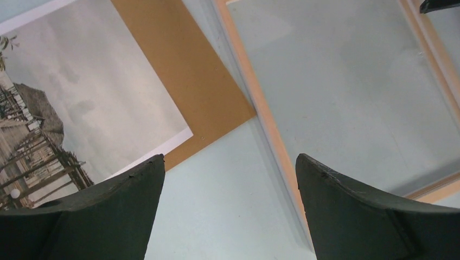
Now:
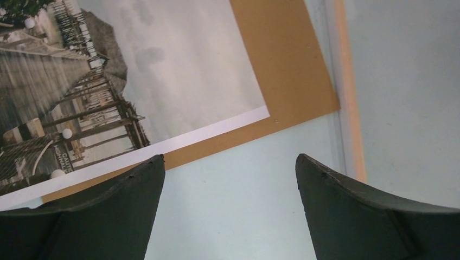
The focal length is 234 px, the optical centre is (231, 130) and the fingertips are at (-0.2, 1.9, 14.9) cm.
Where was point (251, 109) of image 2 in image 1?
[177, 133]
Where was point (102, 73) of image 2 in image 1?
[40, 133]
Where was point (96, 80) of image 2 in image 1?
[36, 140]
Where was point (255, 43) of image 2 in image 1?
[169, 77]
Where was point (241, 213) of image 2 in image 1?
[191, 229]
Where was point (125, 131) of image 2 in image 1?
[69, 179]
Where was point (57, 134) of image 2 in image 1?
[6, 196]
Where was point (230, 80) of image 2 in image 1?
[154, 113]
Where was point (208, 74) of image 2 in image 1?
[134, 112]
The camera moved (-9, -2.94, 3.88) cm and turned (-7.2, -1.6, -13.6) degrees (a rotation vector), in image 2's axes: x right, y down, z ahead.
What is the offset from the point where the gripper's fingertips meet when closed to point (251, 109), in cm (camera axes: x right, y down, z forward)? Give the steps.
In image 1: (177, 133)
Lens distortion: small
Corrected for the turn = (177, 133) rotated by (7.2, 1.6, 13.6) degrees = (188, 92)
Disparity in x = 188 − 251 = -63 px
Pixels from centre = 188 − 231 = -43 px
Depth = (focal length × move right − pixels from centre × move ahead) ÷ disparity = (234 × (-9) − (-43) × 3.88) ÷ (-63) = (-2106 − (-166.84)) ÷ (-63) = -1939.16 ÷ (-63) = 30.8 cm
Right of the camera = (x − centre x) × depth ÷ focal length = (251 − 231) × 30.8 ÷ 234 = 2.6 cm
Down from the camera = (y − centre y) × depth ÷ focal length = (109 − 130) × 30.8 ÷ 234 = -2.8 cm
From the fingertips = (right, down, depth) − fingertips = (2.6, -2.8, 30.8) − (-0.2, 1.9, 14.9) = (2.8, -4.7, 15.9) cm
Would closing now pinch that exact spot? no
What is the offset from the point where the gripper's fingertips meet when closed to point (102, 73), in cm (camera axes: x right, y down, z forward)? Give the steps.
In image 1: (40, 133)
Lens distortion: small
Corrected for the turn = (40, 133) rotated by (7.2, 1.6, 13.6) degrees = (55, 60)
Disparity in x = 55 − 102 = -47 px
Pixels from centre = 55 − 231 = -176 px
Depth = (focal length × move right − pixels from centre × move ahead) ÷ disparity = (234 × (-9) − (-176) × 3.88) ÷ (-47) = (-2106 − (-682.88)) ÷ (-47) = -1423.12 ÷ (-47) = 30.3 cm
Right of the camera ≈ -16.9 cm
Down from the camera ≈ -7.4 cm
From the fingertips = (right, down, depth) − fingertips = (-16.9, -7.4, 30.3) − (-0.2, 1.9, 14.9) = (-16.7, -9.3, 15.4) cm
Would closing now pinch that exact spot? no
